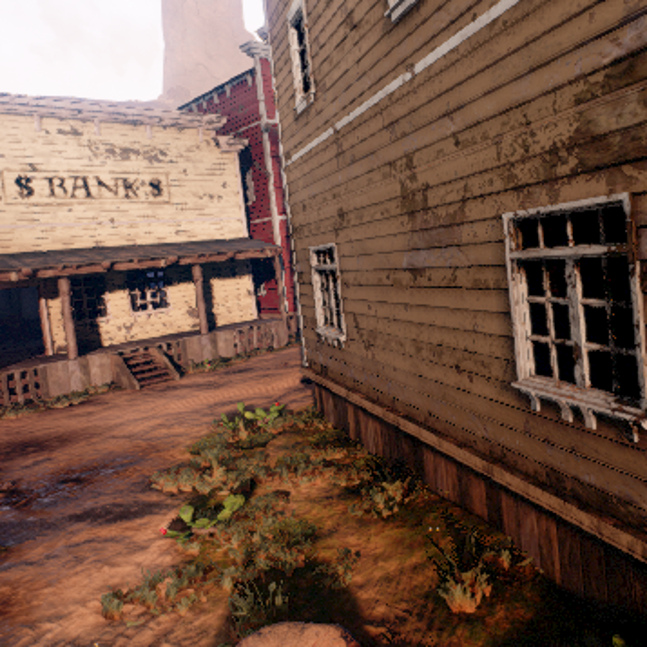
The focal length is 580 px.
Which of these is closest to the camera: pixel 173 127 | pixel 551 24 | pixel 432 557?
pixel 551 24

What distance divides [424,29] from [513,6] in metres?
1.51

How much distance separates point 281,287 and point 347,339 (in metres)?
13.4

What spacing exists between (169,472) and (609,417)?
756cm

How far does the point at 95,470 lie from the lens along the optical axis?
1079 centimetres

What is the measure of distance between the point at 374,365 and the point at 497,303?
11.2ft

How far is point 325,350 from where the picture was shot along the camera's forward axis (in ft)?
34.5

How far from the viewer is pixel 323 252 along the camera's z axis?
10.4m

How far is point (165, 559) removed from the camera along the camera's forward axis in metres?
7.07

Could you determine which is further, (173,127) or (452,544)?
(173,127)

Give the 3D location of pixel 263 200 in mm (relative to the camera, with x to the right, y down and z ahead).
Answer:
(-2370, -5278, 24931)

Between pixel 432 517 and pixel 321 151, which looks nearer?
pixel 432 517

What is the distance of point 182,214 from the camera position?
72.3ft

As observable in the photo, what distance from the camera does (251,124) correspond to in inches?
976

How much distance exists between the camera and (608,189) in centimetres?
359

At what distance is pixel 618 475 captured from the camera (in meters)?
3.96

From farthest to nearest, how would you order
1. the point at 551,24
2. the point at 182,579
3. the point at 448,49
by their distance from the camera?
the point at 182,579, the point at 448,49, the point at 551,24

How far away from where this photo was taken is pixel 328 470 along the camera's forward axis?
28.7ft

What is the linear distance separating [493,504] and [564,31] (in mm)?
4488

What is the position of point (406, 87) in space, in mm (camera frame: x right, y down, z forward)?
(925, -2590, 6107)

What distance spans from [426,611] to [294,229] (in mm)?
7703

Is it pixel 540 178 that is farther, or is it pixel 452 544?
pixel 452 544

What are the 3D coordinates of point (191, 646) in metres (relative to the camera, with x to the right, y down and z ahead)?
(-1.05, 2.70, 5.42)
